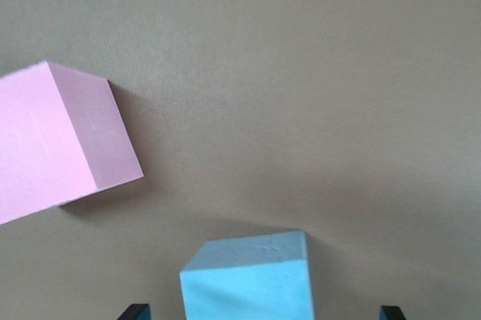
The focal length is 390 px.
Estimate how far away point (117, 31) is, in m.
0.230
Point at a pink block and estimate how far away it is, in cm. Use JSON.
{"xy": [48, 143], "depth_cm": 17.8}
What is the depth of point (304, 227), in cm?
24.4
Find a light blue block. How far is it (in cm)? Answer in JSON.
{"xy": [244, 286], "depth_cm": 18.6}
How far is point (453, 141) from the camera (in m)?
0.238
